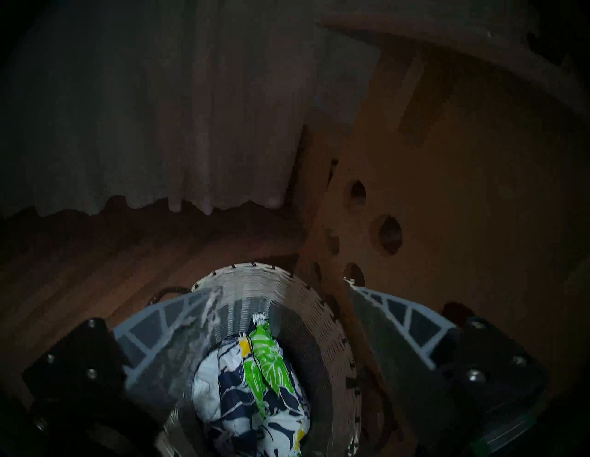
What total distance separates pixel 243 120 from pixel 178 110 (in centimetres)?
23.7

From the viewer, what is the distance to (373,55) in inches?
33.05

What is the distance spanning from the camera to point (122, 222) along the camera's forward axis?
0.85 metres

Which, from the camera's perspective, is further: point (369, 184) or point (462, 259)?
point (369, 184)

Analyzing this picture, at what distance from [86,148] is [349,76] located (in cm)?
108.2

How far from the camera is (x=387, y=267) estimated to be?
0.29 meters

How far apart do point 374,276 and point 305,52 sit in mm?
833

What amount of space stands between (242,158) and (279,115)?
236 millimetres

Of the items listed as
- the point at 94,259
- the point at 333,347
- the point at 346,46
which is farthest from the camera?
the point at 346,46

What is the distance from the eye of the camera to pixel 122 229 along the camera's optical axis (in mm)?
826

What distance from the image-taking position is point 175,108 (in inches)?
28.86

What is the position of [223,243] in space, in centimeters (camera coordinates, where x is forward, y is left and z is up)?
(89.9, 27.5, -6.7)

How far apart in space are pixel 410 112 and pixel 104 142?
100.1 centimetres

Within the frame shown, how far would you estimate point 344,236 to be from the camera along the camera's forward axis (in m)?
0.37

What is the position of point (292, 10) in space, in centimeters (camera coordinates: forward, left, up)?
(63.8, -0.5, 73.3)

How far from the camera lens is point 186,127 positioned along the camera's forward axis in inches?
31.33

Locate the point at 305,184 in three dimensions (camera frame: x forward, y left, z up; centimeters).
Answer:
(106.5, -6.7, 20.3)

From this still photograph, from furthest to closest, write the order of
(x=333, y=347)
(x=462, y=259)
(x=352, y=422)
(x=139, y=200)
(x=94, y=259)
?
(x=139, y=200) > (x=94, y=259) > (x=333, y=347) > (x=352, y=422) > (x=462, y=259)

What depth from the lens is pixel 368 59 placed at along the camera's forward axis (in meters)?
0.84

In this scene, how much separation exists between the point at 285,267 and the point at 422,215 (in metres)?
0.69

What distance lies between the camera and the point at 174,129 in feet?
2.55

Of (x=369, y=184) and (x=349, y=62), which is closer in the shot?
(x=369, y=184)
